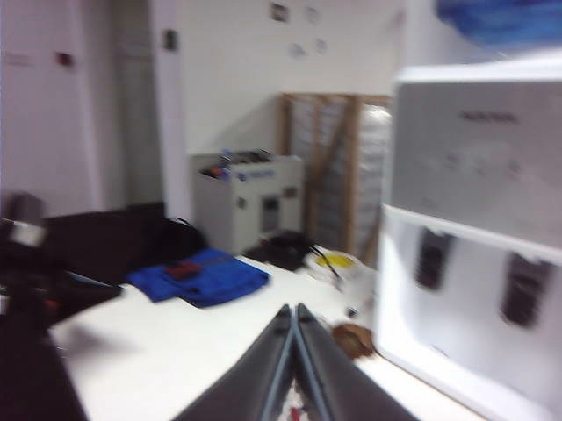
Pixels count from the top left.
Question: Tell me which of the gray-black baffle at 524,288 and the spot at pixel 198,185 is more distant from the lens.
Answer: The spot at pixel 198,185.

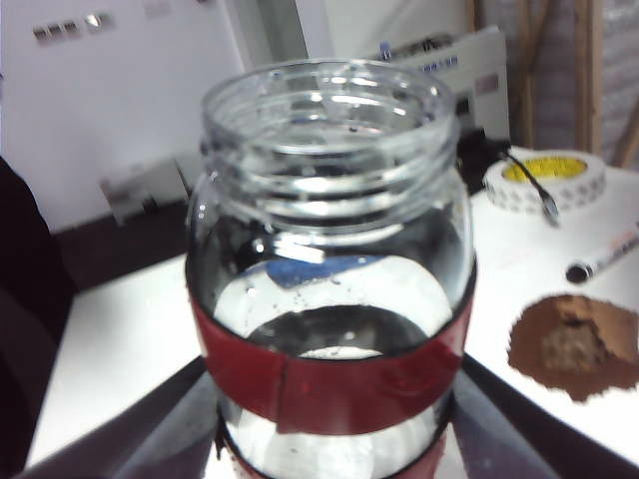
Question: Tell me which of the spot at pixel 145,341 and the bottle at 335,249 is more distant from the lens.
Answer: The spot at pixel 145,341.

